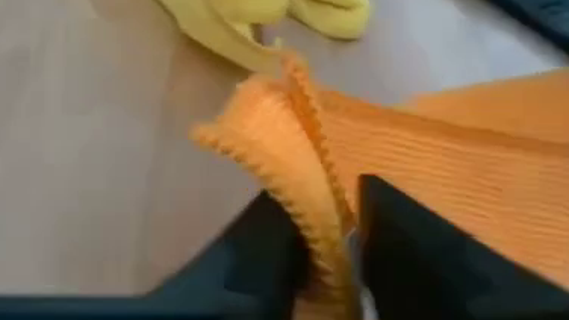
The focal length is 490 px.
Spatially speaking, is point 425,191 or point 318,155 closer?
point 318,155

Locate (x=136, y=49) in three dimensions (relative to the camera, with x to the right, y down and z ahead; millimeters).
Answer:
(-61, -46, 199)

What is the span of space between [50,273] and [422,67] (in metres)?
0.30

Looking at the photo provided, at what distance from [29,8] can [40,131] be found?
0.06 meters

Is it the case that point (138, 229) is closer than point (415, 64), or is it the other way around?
point (138, 229)

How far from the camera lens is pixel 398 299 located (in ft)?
0.26

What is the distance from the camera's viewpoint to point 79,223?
0.14 metres

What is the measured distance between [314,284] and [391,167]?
0.178 feet

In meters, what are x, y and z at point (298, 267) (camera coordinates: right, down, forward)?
(0.002, 0.018, 0.085)

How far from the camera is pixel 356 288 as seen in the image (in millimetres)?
95

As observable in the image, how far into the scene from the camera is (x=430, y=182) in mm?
138

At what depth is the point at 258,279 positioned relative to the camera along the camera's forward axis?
6.9 centimetres

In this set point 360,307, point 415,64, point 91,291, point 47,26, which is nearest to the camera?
point 360,307

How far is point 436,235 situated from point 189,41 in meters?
0.17

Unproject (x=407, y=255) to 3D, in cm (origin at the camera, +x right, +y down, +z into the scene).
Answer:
(1.8, 1.4, 7.5)

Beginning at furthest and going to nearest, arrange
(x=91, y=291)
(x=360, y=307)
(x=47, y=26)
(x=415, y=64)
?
(x=415, y=64) > (x=47, y=26) > (x=91, y=291) > (x=360, y=307)

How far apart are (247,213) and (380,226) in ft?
0.08

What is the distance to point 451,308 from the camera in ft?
0.20

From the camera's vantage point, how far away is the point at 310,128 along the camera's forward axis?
106 millimetres

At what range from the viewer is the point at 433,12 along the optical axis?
450 mm

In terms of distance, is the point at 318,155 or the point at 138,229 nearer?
the point at 318,155

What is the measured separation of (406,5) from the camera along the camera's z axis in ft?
1.38
